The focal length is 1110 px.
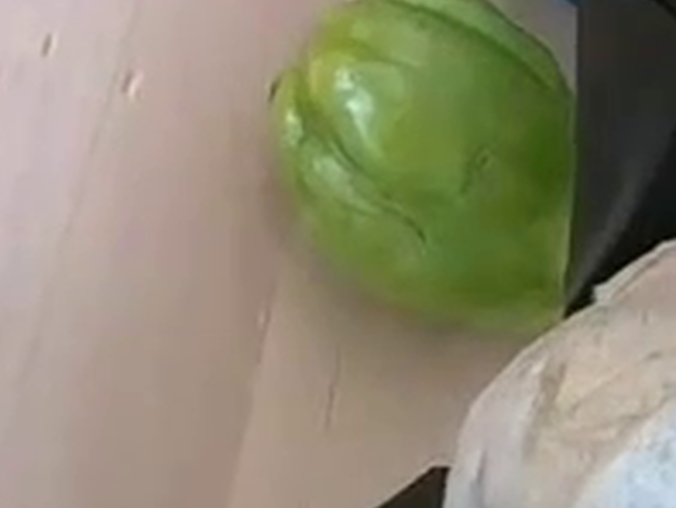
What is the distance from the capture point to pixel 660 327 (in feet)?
0.269

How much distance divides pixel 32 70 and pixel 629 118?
19.3 cm

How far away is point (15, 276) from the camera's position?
254 millimetres

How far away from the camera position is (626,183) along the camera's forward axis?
0.099m

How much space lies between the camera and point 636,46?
95 millimetres

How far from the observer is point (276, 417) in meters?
0.262

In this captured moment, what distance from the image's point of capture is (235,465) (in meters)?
0.257

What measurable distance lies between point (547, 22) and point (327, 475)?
0.460 ft

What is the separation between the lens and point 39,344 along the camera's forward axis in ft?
0.826

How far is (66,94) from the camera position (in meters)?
0.267

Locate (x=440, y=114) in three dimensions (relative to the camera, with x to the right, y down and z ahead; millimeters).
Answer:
(22, -28, 229)

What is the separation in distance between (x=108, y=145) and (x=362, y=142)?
6.6 cm

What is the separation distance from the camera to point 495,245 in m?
0.237

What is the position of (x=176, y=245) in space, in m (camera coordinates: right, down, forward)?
(-0.034, -0.002, 0.265)

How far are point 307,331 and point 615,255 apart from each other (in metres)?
0.170

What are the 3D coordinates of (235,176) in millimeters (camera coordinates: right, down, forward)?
(-22, -18, 273)
